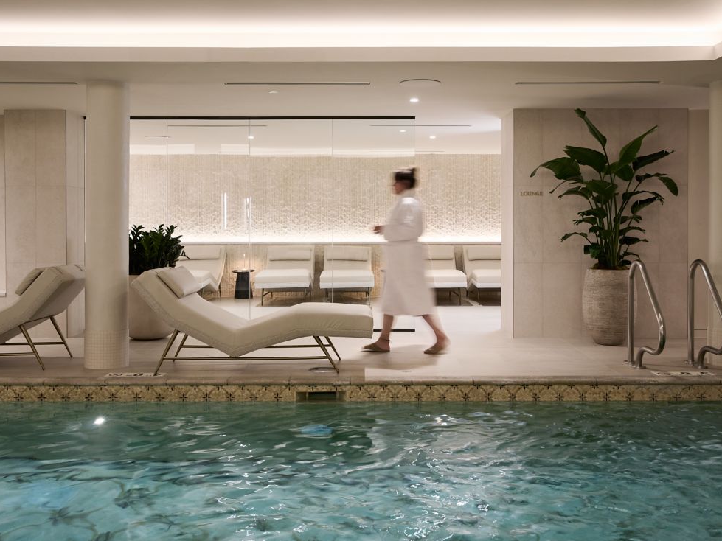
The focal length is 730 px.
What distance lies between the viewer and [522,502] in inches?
149

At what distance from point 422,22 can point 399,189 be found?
1696 mm

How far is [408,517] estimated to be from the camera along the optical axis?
3604 mm

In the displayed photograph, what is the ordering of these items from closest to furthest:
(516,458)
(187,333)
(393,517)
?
(393,517), (516,458), (187,333)

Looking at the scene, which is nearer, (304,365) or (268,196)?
(304,365)

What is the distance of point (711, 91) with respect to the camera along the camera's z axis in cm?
661

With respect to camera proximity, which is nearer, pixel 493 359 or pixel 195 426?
pixel 195 426

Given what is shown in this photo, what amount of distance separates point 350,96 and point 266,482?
434 centimetres

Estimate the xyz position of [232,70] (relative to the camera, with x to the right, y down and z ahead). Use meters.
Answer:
(-1.08, -1.68, 6.17)

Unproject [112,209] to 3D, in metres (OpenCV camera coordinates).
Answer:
(-2.18, -0.53, 6.45)

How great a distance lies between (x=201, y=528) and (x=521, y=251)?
567 cm

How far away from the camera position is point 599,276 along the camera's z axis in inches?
298

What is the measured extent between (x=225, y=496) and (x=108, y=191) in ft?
11.5

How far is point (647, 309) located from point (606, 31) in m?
3.50

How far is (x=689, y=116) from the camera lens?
828 cm

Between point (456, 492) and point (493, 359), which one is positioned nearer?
point (456, 492)

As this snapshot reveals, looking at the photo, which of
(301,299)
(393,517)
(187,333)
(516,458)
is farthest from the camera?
(301,299)

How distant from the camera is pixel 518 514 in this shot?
3624 mm

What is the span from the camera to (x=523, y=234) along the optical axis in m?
8.31

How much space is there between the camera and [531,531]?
3441mm

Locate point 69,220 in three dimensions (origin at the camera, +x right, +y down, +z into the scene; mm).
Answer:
(-3349, -581, 8467)

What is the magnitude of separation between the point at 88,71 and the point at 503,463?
4.60m

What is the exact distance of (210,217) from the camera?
8.48 metres
